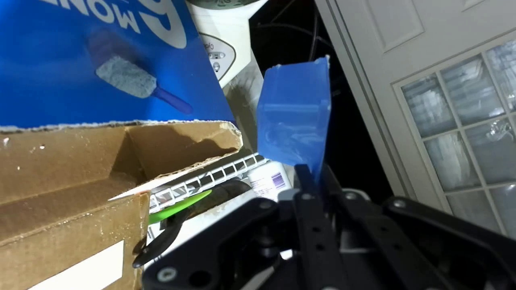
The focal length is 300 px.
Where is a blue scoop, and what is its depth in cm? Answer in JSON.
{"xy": [295, 109], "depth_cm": 15.7}
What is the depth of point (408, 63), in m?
1.588
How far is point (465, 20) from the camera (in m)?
1.360
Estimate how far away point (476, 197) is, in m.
1.616
